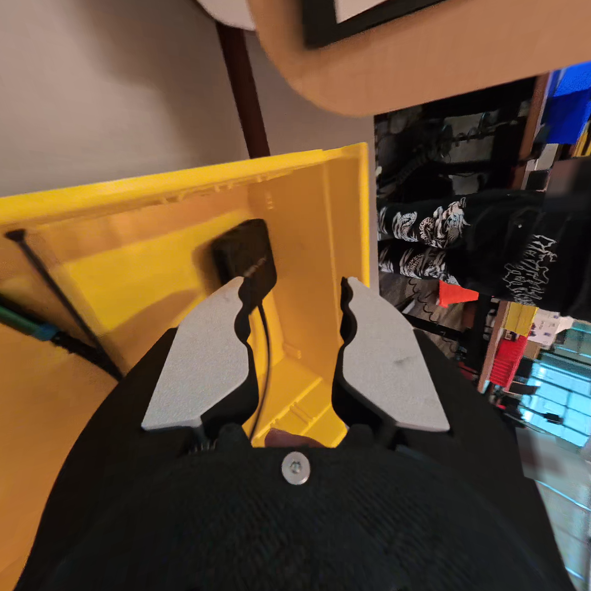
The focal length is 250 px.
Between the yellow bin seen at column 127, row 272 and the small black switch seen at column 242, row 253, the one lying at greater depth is the small black switch.
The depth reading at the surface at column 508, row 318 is 54.4 inches.
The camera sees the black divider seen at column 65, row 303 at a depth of 5.4 inches.
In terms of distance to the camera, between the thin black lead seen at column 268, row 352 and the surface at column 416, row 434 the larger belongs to the thin black lead seen at column 268, row 352.
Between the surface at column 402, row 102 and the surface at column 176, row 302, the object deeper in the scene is the surface at column 176, row 302.
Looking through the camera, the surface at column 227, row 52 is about 6.5 inches away.
